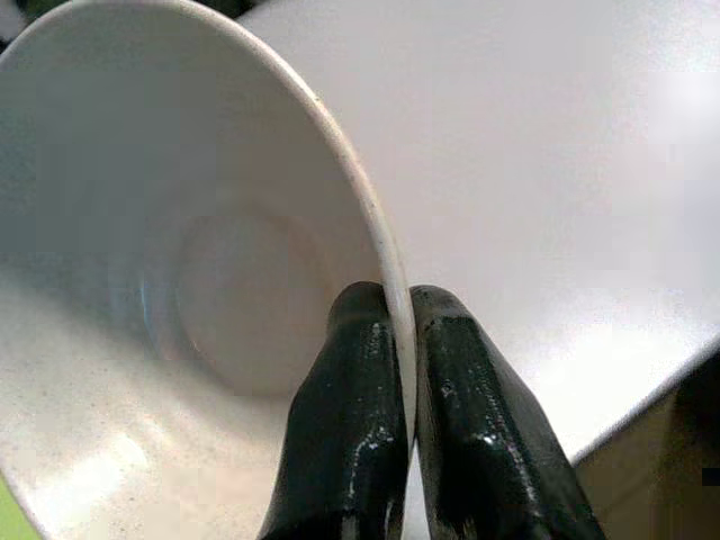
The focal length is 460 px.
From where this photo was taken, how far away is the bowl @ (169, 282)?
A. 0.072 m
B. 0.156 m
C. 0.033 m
B. 0.156 m
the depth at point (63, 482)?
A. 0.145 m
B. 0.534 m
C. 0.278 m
A. 0.145 m
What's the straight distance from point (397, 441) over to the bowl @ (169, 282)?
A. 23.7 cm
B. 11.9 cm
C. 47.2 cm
B. 11.9 cm
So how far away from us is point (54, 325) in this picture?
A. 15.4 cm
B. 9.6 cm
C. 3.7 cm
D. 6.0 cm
A. 15.4 cm
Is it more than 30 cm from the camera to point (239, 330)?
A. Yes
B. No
B. No
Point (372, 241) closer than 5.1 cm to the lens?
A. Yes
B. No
B. No
